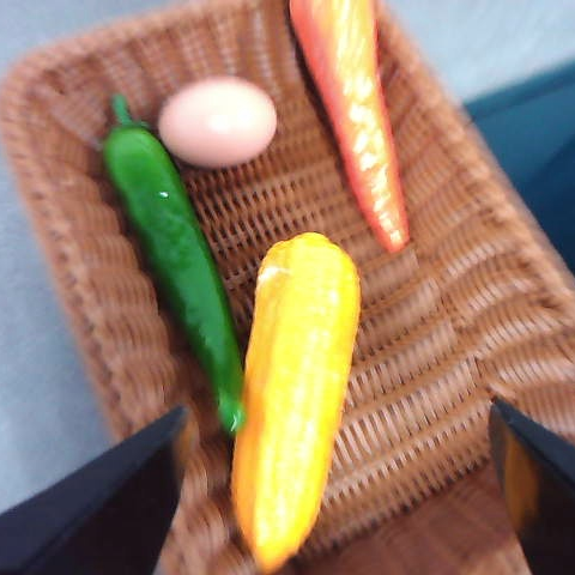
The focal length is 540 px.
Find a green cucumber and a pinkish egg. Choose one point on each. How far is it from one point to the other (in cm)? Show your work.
Green cucumber: at (176, 250), depth ≈ 25.7 cm
Pinkish egg: at (217, 121), depth ≈ 26.8 cm
Gap across the image ≈ 6.7 cm
Depth gap = 26.8 - 25.7 = 1.1 cm
Straight-line distance = √(gap across the image² + depth gap²) = √(6.7² + 1.1²) = 6.8 cm
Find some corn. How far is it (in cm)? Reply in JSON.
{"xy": [296, 391], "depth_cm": 22.3}
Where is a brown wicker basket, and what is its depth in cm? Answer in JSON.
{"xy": [525, 312], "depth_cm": 25.3}
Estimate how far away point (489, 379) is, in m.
0.277
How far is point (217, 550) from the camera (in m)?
0.210
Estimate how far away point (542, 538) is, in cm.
9.7
